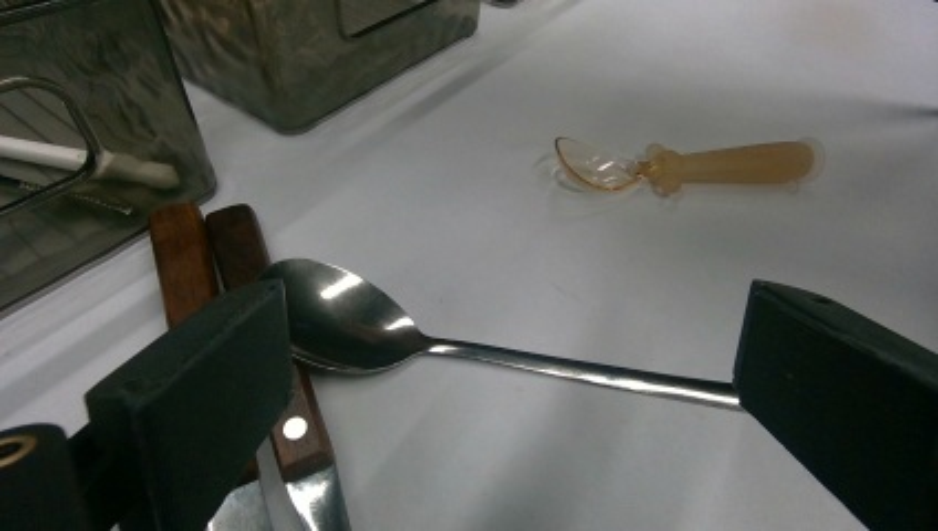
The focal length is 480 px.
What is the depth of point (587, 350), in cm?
15.8
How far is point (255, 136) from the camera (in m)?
0.21
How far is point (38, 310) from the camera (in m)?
0.15
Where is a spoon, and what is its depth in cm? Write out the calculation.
Pixel: (777, 162)
Endpoints: (562, 166), (817, 168)
Size in the image = √((817 - 562)² + (168 - 166)²) = 255 px
True size ≈ 11.9 cm
Distance from the camera = focal length · true size / size in the image = 480 · 11.9 / 255 = 22.4 cm
